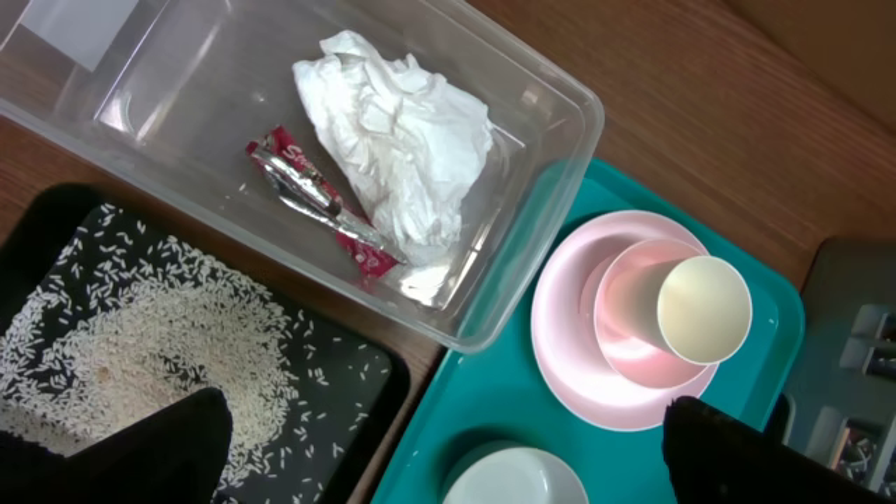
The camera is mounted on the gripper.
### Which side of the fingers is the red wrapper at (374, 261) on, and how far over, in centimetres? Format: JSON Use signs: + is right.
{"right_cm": -5.7}

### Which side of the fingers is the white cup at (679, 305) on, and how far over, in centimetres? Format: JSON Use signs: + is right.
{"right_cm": 16.5}

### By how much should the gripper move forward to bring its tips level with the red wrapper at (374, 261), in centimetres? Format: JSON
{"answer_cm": 23.5}

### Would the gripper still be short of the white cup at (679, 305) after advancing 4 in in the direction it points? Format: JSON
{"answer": true}

